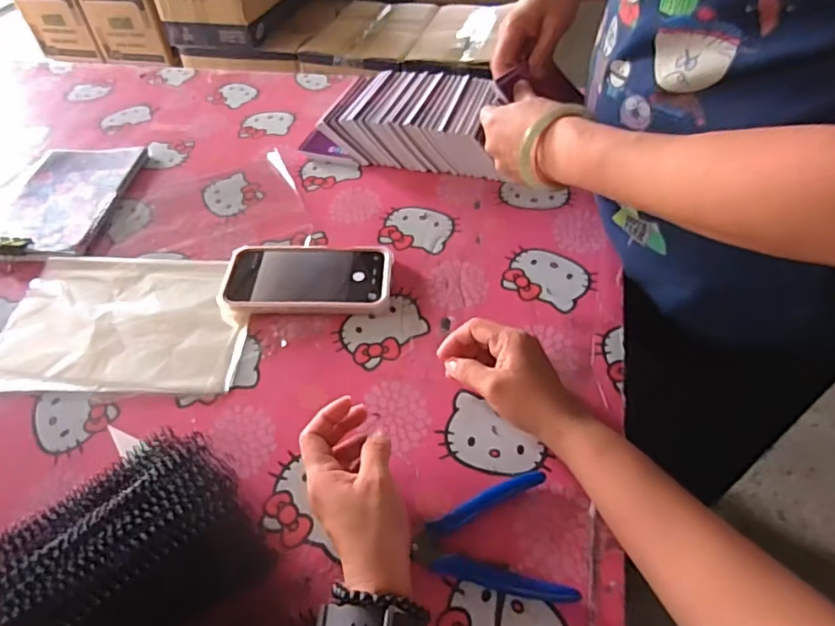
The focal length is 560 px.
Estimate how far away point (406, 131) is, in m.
0.70
